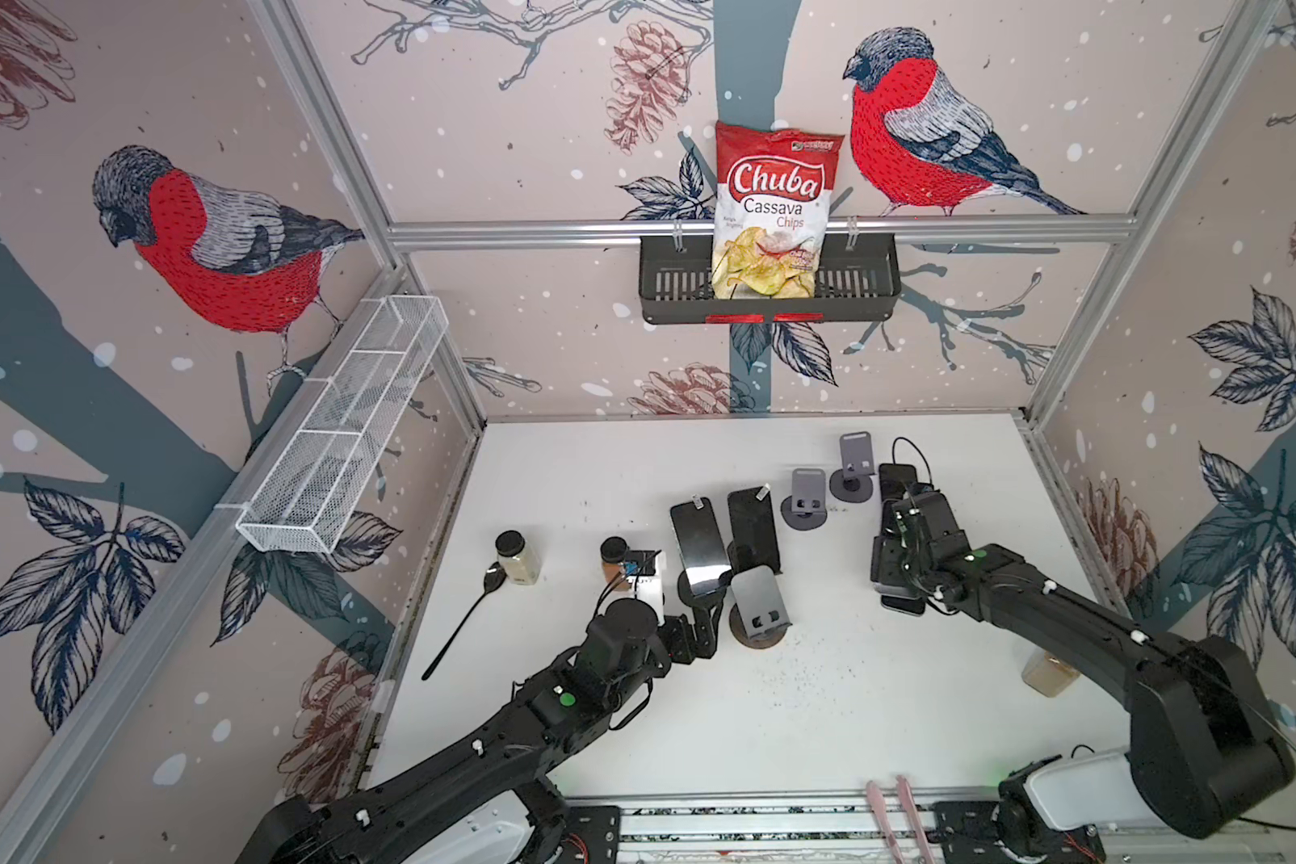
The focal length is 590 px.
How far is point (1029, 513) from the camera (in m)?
1.079
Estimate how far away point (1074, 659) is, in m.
0.528
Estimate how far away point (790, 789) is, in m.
0.789
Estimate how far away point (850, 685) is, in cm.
88.2
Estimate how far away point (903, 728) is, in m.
0.838
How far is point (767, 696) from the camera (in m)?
0.872
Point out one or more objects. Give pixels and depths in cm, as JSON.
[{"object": "pink chopstick", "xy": [904, 791], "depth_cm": 79.5}]
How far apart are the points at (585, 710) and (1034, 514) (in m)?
0.874
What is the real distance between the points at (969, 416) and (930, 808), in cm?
75.3
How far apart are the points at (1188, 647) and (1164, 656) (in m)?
0.021
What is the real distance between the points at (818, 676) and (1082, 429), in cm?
71.3
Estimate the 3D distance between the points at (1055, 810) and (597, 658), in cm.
50.4
